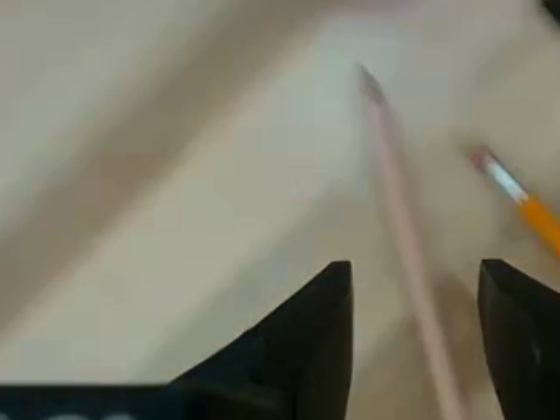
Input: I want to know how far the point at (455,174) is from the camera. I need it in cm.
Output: around 18 cm
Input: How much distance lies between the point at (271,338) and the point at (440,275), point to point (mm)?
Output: around 122 mm
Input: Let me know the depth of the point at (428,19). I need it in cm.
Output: around 17 cm
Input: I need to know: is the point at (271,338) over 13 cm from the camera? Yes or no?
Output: no
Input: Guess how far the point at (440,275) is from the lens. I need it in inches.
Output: around 7 in
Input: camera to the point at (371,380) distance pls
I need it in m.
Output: around 0.19 m
